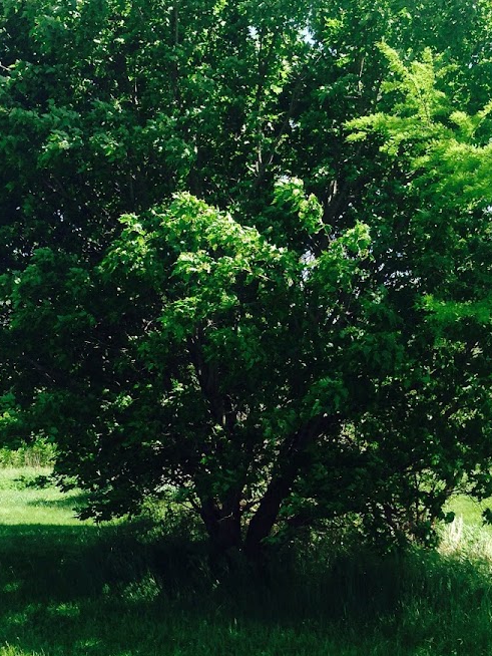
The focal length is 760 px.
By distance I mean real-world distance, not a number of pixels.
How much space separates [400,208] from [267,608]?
4.94 meters

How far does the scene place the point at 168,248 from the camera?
8.30 m

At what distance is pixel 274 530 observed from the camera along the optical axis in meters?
10.9

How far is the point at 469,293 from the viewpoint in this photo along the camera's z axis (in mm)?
8288

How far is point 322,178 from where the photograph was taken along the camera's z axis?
29.8ft

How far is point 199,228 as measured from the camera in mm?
7424

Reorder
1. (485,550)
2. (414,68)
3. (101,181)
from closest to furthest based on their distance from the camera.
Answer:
(414,68), (101,181), (485,550)

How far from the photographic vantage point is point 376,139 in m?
9.27

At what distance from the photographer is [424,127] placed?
731cm

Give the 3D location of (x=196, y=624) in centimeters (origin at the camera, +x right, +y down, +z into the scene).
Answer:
(-54, 326, 830)

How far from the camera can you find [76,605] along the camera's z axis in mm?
9269

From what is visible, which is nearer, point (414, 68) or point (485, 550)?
point (414, 68)

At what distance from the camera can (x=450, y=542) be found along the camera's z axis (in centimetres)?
1224

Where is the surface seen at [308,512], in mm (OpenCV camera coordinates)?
(791, 2333, 9566)

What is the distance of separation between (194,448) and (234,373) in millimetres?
1520

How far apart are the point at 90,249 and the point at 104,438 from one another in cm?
246

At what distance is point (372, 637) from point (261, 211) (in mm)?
4910

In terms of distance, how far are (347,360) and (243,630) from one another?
309 centimetres

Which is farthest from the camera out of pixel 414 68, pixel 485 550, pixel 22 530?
pixel 22 530

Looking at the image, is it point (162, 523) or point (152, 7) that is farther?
point (162, 523)

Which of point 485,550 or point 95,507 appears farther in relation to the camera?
point 485,550

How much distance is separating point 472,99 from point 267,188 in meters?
2.67

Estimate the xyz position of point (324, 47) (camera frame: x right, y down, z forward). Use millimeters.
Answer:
(981, -3498, 9552)
